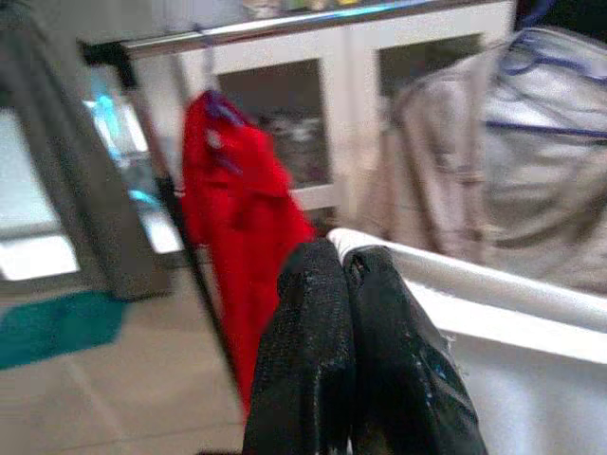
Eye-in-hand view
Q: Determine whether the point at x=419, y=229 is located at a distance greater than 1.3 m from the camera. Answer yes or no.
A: no
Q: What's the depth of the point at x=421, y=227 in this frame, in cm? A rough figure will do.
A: 64 cm
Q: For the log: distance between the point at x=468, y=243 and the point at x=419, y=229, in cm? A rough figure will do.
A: 10 cm
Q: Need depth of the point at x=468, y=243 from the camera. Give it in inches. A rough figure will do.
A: 22 in
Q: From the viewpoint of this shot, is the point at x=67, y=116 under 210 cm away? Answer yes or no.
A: yes
